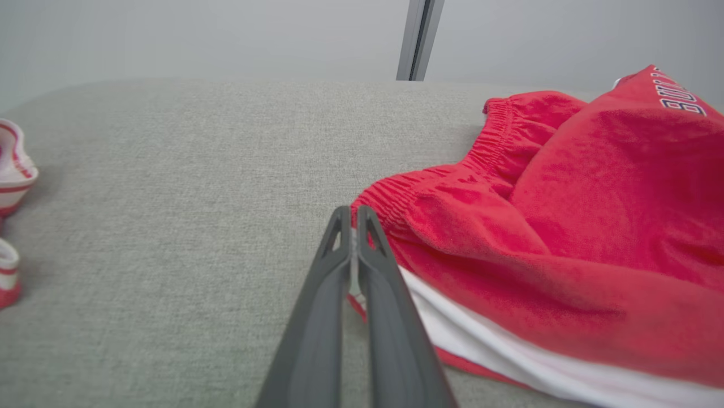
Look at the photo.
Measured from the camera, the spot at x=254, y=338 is 11.2cm away.
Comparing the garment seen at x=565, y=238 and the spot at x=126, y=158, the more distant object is the spot at x=126, y=158.
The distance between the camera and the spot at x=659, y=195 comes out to 13.4cm.
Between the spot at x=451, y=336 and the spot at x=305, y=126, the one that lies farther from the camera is the spot at x=305, y=126.
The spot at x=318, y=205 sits 16.2cm from the camera.
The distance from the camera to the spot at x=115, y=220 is 14.7cm.
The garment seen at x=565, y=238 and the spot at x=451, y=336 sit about 7.1cm from each other.
